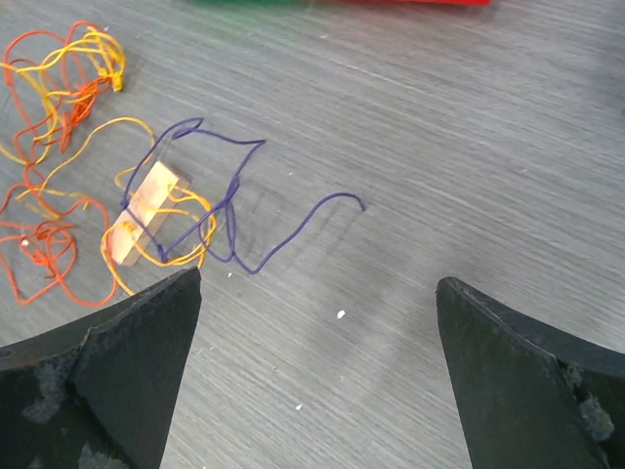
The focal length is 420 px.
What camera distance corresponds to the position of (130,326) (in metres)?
0.099

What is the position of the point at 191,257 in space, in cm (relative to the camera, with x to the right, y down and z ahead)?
(-8.3, 1.6, 29.3)

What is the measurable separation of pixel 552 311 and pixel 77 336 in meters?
0.217

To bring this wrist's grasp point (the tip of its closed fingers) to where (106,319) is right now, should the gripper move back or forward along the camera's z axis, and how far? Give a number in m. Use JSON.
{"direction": "back", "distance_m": 0.050}

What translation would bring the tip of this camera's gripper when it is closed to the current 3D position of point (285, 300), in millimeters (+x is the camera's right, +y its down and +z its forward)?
(-18, 24, 119)

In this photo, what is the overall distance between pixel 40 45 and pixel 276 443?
1.274 feet

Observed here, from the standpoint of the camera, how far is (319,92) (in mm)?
280

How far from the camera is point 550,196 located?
22.4 cm

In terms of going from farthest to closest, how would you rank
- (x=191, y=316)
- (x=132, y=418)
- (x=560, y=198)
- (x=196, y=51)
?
(x=196, y=51) > (x=560, y=198) > (x=191, y=316) > (x=132, y=418)

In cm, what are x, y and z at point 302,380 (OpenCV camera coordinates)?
(-0.6, 8.9, 25.7)

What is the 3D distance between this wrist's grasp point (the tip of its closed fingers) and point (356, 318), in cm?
11.0

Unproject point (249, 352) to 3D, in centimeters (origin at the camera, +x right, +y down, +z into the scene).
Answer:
(-4.0, 7.5, 27.2)

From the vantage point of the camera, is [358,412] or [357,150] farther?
[357,150]

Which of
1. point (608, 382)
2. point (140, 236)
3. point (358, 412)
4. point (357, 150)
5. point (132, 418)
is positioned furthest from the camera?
point (140, 236)

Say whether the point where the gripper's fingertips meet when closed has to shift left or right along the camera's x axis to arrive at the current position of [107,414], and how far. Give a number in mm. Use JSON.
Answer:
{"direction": "left", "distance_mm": 44}

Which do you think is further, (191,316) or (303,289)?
(303,289)

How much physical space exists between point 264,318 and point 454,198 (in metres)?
0.138

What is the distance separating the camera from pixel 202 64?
316mm

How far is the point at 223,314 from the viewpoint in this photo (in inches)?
11.08

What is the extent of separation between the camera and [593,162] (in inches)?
8.62

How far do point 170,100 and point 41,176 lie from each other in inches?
5.30

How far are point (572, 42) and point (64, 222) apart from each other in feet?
1.225

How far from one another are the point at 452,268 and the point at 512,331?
149 mm

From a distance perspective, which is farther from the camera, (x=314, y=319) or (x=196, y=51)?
(x=196, y=51)

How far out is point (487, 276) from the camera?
0.230 meters

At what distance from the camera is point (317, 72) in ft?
0.925

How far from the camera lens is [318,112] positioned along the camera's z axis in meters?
0.278
